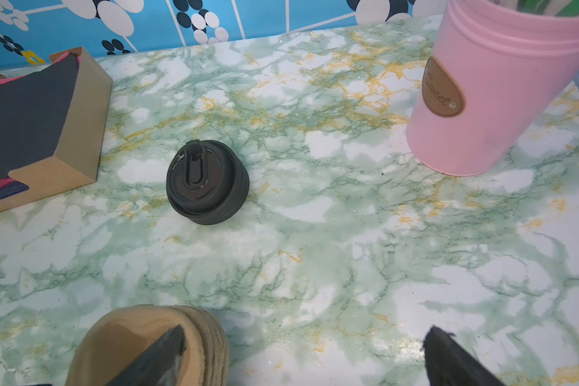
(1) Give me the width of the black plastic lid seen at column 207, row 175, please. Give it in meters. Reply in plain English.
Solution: To fit around the black plastic lid seen at column 207, row 175, the fingers should spread 0.089 m.
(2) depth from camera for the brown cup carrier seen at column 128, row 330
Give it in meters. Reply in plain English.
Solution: In this image, the depth of the brown cup carrier seen at column 128, row 330 is roughly 0.187 m.
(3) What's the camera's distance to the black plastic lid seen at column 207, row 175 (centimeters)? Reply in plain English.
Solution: The distance from the camera to the black plastic lid seen at column 207, row 175 is 26.9 cm.
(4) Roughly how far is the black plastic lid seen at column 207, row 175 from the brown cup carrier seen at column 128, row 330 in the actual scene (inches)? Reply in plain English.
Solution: Going straight from the black plastic lid seen at column 207, row 175 to the brown cup carrier seen at column 128, row 330 covers 5.8 in.
